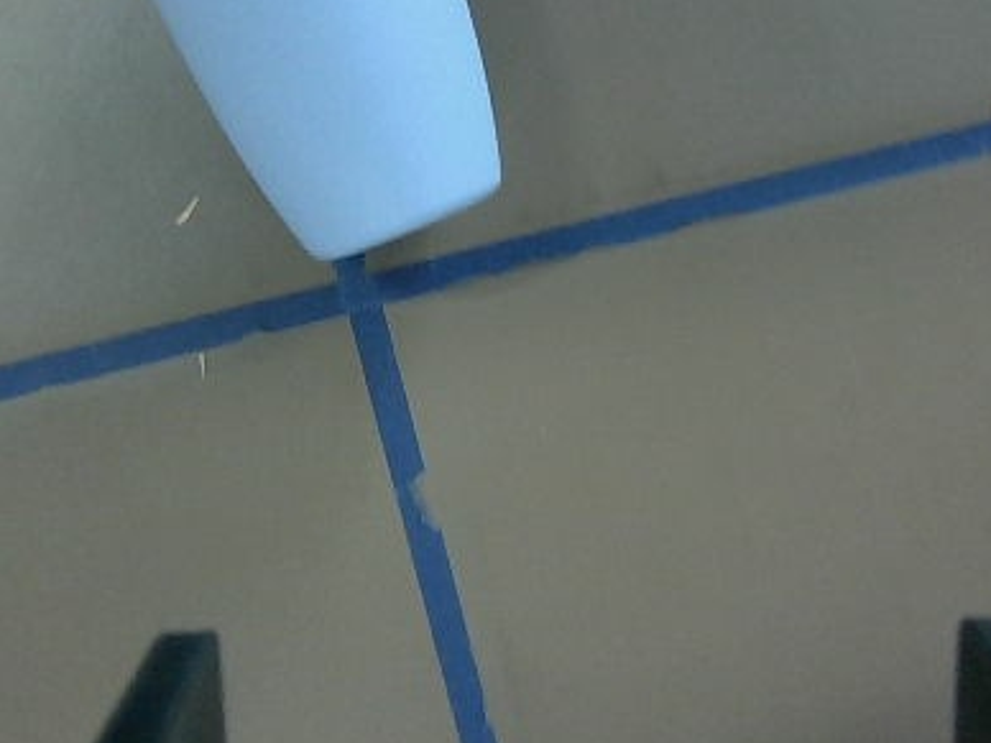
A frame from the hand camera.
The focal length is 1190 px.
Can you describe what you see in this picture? I see a smooth light blue object, likely a cup, coming in from the top of the view, above strips of blue tape that cross on a plain greyish surface, with dark blurry shapes at the bottom corners that are probably my gripper's fingers.
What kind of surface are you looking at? It's a plain, flat greyish-brown surface marked with strips of blue tape.
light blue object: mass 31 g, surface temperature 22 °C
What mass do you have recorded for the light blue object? Its recorded mass is 31 g.
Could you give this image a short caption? A light blue cup-like object beside crossing lines of blue tape.
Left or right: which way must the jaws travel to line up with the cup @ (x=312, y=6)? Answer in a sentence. That's left.
